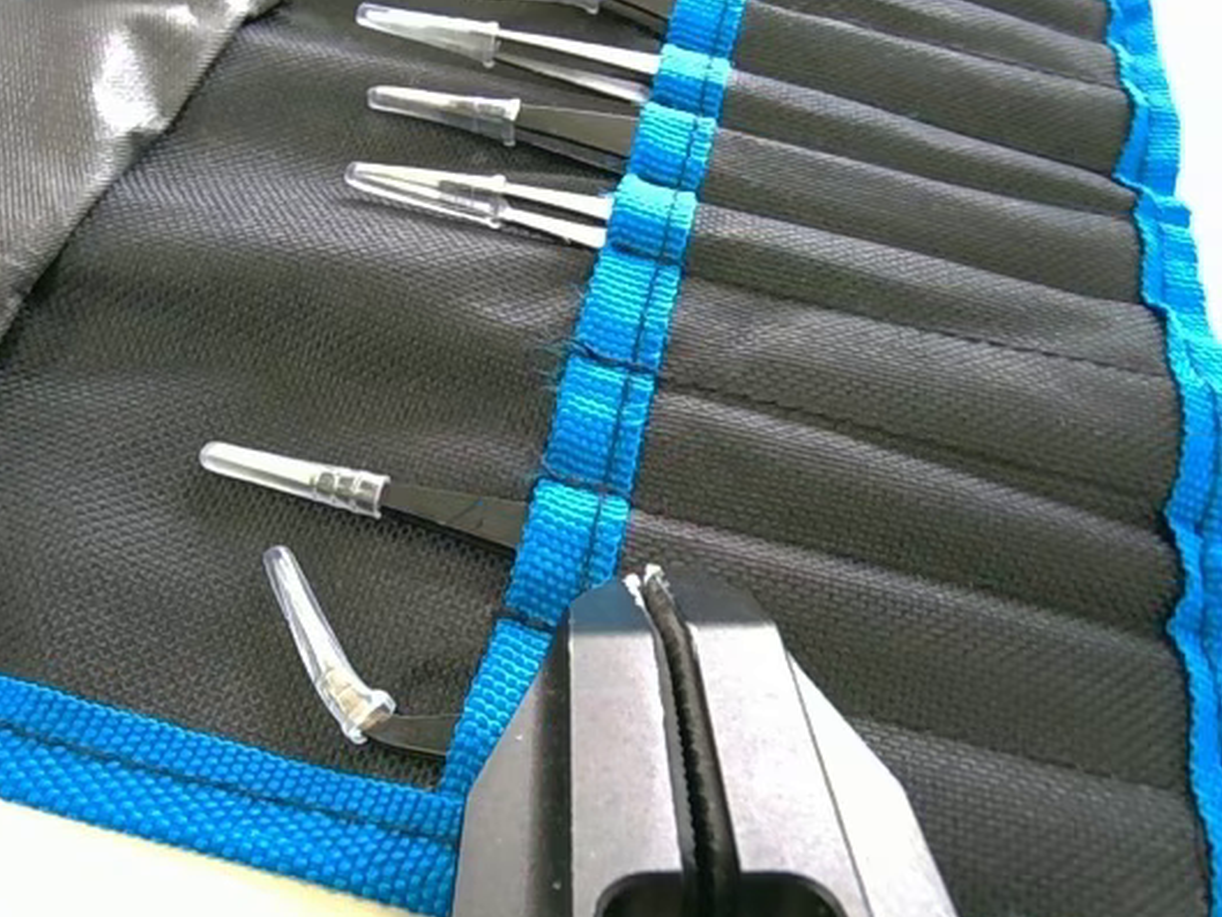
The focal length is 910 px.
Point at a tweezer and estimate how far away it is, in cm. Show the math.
Position in the image: (564, 58)
Endpoints: (358, 21), (650, 80)
Apparent size = sqrt((650 - 358)**2 + (80 - 21)**2) = 298 px
Physical size ~ 5.4 cm
Distance = focal length * physical size / apparent size = 910 * 5.4 / 298 = 16.5 cm
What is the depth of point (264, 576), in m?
0.110
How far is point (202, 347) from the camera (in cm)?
12.3
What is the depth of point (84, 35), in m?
0.150
